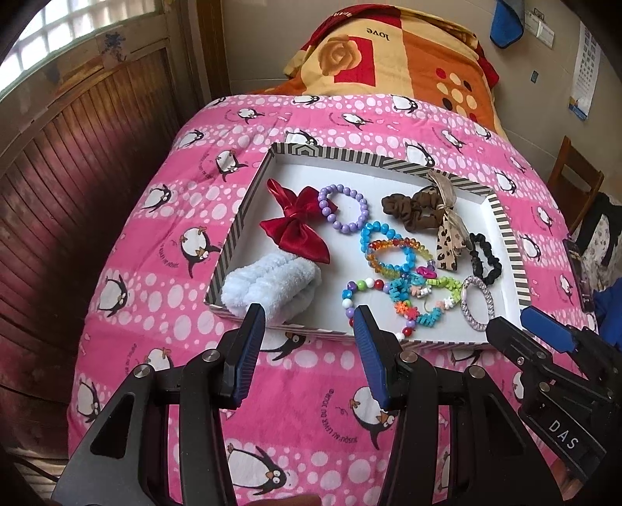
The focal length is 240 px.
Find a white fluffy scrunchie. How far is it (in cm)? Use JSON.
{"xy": [282, 281], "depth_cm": 16.1}
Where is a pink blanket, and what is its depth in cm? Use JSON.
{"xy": [310, 426], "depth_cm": 15.9}
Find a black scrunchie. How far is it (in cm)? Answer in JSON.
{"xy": [478, 239], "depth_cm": 24.8}
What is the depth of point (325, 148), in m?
0.29
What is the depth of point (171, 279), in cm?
21.9
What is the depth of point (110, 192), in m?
0.34
